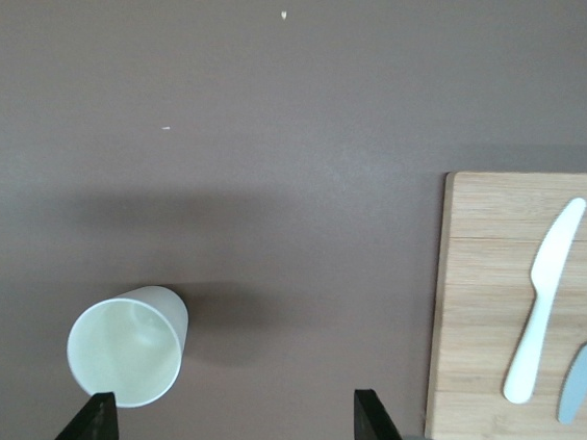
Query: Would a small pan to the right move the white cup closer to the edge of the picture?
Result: yes
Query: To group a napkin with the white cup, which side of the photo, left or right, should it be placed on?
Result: left
